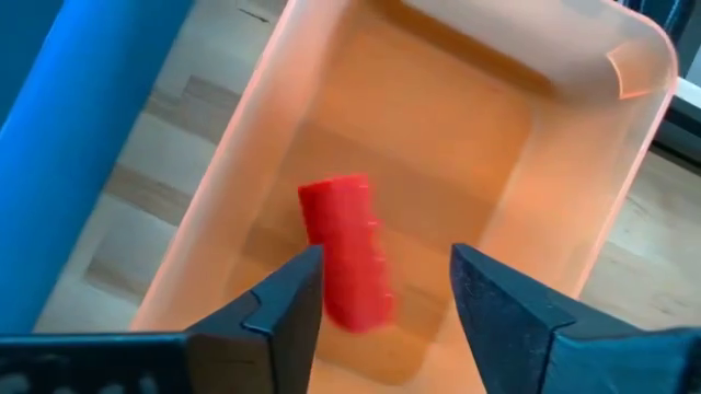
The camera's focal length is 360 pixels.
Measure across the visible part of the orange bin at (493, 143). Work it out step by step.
Physical size ≈ 12.7 cm
Opposite edges: (240, 100), (590, 271)
Size in pixels = √((590 − 240)² + (271 − 100)²) = 390 px
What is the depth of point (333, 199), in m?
0.144
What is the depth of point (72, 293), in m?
0.170
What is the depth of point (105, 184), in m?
0.170
